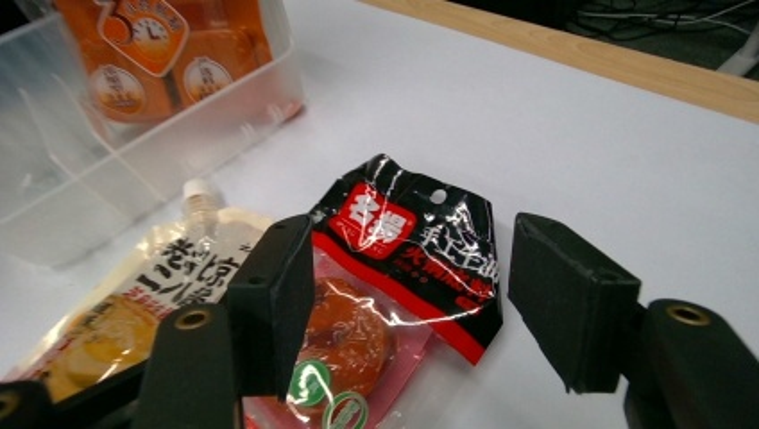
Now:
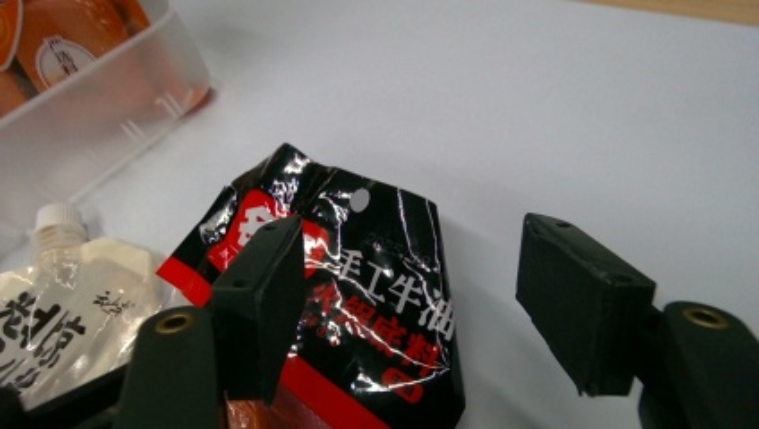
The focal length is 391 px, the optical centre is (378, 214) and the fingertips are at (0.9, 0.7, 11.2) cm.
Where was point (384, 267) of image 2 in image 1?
[455, 239]
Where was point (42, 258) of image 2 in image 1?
[192, 216]
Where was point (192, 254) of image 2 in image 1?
[316, 221]
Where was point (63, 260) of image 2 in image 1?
[207, 219]
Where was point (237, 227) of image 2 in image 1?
[348, 207]
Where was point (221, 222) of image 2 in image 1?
[336, 202]
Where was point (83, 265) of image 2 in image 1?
[222, 224]
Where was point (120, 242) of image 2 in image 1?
[248, 211]
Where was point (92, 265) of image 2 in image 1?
[230, 224]
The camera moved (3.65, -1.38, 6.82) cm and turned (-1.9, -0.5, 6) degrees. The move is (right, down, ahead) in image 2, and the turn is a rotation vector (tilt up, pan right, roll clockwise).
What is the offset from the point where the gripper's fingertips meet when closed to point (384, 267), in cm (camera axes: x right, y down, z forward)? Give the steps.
Match in image 1: (455, 239)
Lens distortion: small
With the camera's turn undone = (455, 239) rotated by (1.9, 0.5, -6) degrees = (460, 218)
Shift in x = 460 - 384 = 76 px
Pixels from centre = 460 - 378 = 82 px
Depth = (focal length × move right - pixels from centre × move ahead) / shift = (391 × 3.65 - 82 × 6.82) / 76 = (1427.15 - 559.24) / 76 = 867.91 / 76 = 11.4 cm
Right of the camera = (x - centre x) × depth / focal length = (384 - 378) × 11.4 / 391 = 0.2 cm
Down from the camera = (y - centre y) × depth / focal length = (267 - 214) × 11.4 / 391 = 1.5 cm
Offset = (right, down, depth) - fingertips = (0.2, 1.5, 11.4) - (0.9, 0.7, 11.2) = (-0.7, 0.8, 0.2) cm
If I closed now, would that point be between the fingertips? yes
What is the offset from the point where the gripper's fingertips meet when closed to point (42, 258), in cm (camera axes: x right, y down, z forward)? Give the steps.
Match in image 1: (192, 216)
Lens distortion: small
With the camera's turn undone = (192, 216) rotated by (1.9, 0.5, -6) degrees = (197, 222)
Shift in x = 197 - 42 = 155 px
Pixels from centre = 197 - 378 = -181 px
Depth = (focal length × move right - pixels from centre × move ahead) / shift = (391 × 3.65 - (-181) × 6.82) / 155 = (1427.15 - (-1234.42)) / 155 = 2661.57 / 155 = 17.2 cm
Right of the camera ≈ -15.0 cm
Down from the camera ≈ 2.0 cm
Offset = (right, down, depth) - fingertips = (-15.0, 2.0, 17.2) - (0.9, 0.7, 11.2) = (-15.9, 1.3, 6.0) cm
If I closed now, would that point be between the fingertips? no
